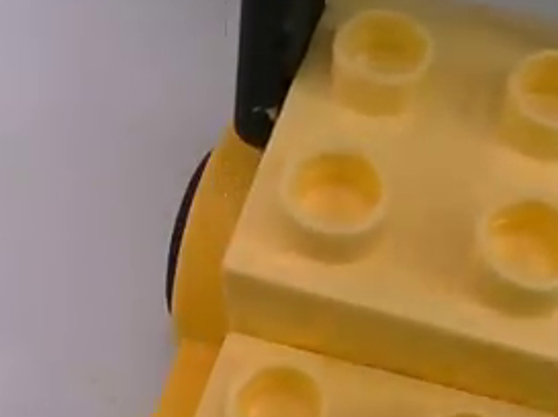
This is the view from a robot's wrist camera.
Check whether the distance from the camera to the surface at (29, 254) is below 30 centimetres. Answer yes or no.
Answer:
yes
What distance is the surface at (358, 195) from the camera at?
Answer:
7.1 centimetres
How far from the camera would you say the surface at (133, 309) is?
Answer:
12.3 centimetres
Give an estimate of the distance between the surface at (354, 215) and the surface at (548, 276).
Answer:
1.8 centimetres
